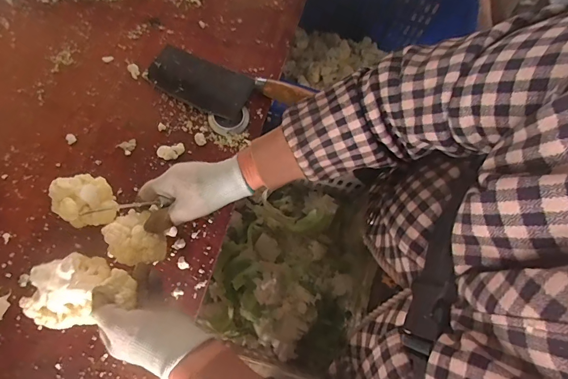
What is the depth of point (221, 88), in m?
0.554
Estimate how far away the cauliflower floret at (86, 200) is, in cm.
47.6
